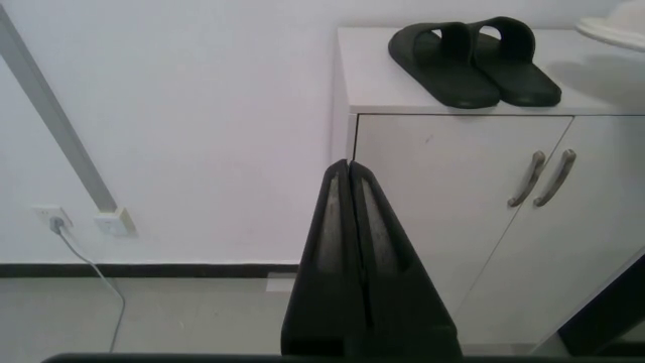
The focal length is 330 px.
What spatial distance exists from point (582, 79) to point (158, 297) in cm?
116.2

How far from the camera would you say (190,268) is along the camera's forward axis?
1048 millimetres

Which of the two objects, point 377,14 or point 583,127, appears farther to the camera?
point 377,14

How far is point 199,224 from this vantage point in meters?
0.93

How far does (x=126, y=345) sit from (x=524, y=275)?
1029 mm

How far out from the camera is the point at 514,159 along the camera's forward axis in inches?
16.98

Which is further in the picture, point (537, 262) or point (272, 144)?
point (272, 144)

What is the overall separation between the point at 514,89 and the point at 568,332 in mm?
939

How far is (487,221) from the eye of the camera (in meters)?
0.51

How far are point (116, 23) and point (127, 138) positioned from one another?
0.816 ft

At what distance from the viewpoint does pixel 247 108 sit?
697 millimetres

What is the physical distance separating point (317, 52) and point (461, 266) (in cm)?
47.8

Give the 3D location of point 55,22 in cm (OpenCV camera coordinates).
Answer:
(-47.1, -29.2, 58.0)

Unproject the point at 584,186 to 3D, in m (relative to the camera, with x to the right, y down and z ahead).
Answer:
(0.383, -0.001, 0.472)

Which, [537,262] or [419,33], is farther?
[537,262]

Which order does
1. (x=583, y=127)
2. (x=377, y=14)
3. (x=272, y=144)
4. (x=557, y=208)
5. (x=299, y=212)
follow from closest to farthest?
1. (x=583, y=127)
2. (x=557, y=208)
3. (x=377, y=14)
4. (x=272, y=144)
5. (x=299, y=212)

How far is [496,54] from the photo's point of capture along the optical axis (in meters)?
0.45

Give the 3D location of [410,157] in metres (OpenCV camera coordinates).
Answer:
(0.114, -0.037, 0.418)

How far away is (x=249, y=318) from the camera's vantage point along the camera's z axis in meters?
1.00

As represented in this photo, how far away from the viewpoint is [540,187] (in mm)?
467

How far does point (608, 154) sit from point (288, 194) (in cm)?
63.6

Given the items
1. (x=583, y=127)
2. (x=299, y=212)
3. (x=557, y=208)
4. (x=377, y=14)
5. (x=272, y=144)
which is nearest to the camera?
(x=583, y=127)

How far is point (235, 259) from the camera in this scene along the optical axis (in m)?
1.04
